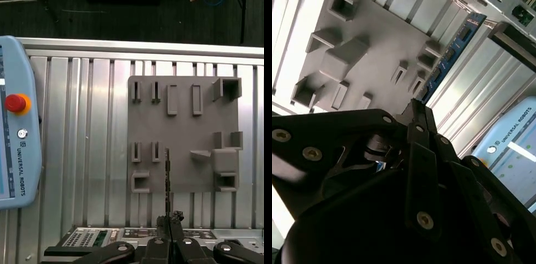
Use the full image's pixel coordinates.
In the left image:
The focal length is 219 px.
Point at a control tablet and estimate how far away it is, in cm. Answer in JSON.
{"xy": [26, 164], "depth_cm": 36.1}
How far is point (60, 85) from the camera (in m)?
0.406
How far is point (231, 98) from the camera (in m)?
0.408
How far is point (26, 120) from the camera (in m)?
0.364
